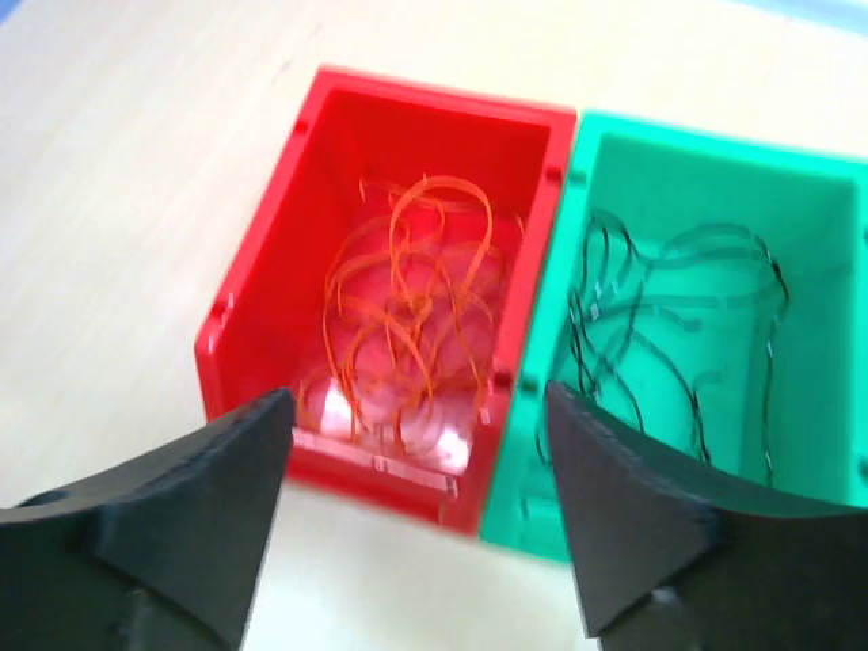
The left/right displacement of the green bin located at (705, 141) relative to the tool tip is 12.1 centimeters to the right.
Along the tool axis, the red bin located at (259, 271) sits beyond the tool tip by 8.4 centimeters.
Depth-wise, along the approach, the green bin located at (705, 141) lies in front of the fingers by 12.6 centimeters.
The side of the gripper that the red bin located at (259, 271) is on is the left.
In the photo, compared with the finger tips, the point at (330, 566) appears lower.
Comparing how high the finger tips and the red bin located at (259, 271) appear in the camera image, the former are lower.
